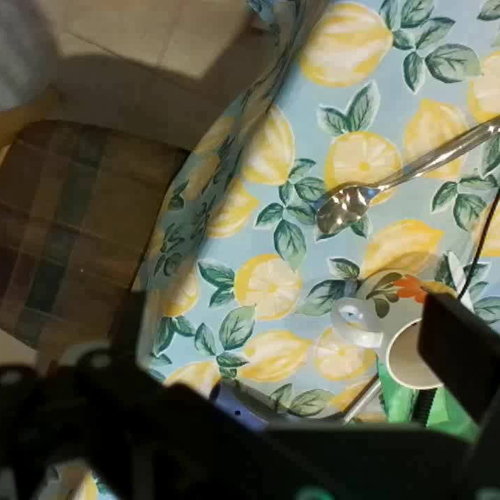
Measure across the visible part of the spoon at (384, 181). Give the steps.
True size ≈ 18.0 cm
Endpoints: (317, 222), (482, 123)
Size in pixels = √((482 - 317)² + (222 - 123)²) = 192 px
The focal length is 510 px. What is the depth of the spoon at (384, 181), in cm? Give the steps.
Depth = focal length × true size / size in pixels = 510 × 18.0 / 192 = 47.8 cm
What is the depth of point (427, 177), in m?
0.51
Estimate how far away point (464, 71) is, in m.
0.47
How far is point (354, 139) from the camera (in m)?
0.49
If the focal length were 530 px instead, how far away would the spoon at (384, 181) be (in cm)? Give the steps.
Depth = focal length × true size / size in pixels = 530 × 18.0 / 192 = 49.7 cm
